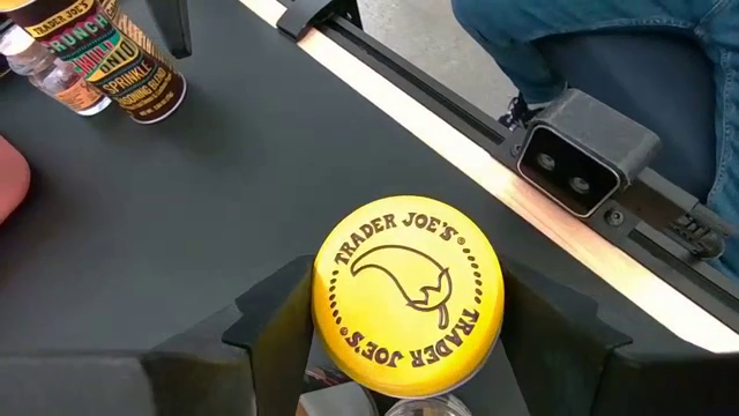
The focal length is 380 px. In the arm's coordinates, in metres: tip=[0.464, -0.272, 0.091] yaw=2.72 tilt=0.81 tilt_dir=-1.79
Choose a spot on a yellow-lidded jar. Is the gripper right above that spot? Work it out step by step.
Yellow-lidded jar: pixel (409, 292)
Spot straight below the gripper: (407, 277)
Gap right in the image ≈ 0.002 m
Gap up in the image ≈ -0.010 m
Image right, in the arm's axes = (cos(yaw), sin(yaw)) = (cos(2.72), sin(2.72)) = (-0.912, 0.409)
Image up, in the arm's axes = (-sin(yaw), cos(yaw)) = (-0.409, -0.912)
Move = gap right · image right + gap up · image up = 0.002 · (-0.912, 0.409) + (-0.010) · (-0.409, -0.912) = (0.002, 0.010) m
New position = tip + move = (0.464, -0.272) + (0.002, 0.010) = (0.466, -0.262) m
Distance to move = √(0.002² + 0.010²) = 0.010 m
Lined up (within 0.02 m)? 0.010 < 0.02, so yes
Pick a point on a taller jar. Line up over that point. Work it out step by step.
Taller jar: pixel (132, 58)
Spot straight below the gripper: (407, 277)
Gap right in the image ≈ -0.174 m
Gap up in the image ≈ 0.159 m
Image right, in the arm's axes = (cos(yaw), sin(yaw)) = (cos(2.72), sin(2.72)) = (-0.912, 0.409)
Image up, in the arm's axes = (-sin(yaw), cos(yaw)) = (-0.409, -0.912)
Move = gap right · image right + gap up · image up = -0.174 · (-0.912, 0.409) + 0.159 · (-0.409, -0.912) = (0.094, -0.216) m
New position = tip + move = (0.464, -0.272) + (0.094, -0.216) = (0.558, -0.488) m
Distance to move = √(0.094² + (-0.216)²) = 0.236 m
Lined up already (within 0.02 m)? 0.236 ≥ 0.02, so no
